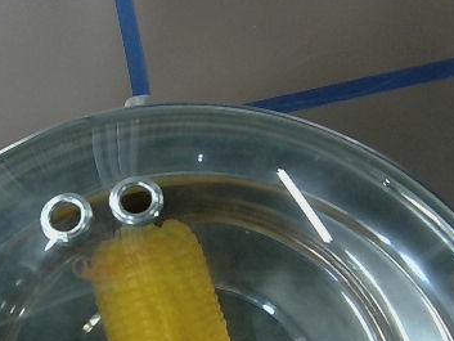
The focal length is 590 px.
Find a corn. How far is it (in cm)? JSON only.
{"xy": [165, 328], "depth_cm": 23.8}
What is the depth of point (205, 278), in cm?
24.8
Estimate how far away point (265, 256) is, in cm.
26.6
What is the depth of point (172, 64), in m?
0.34
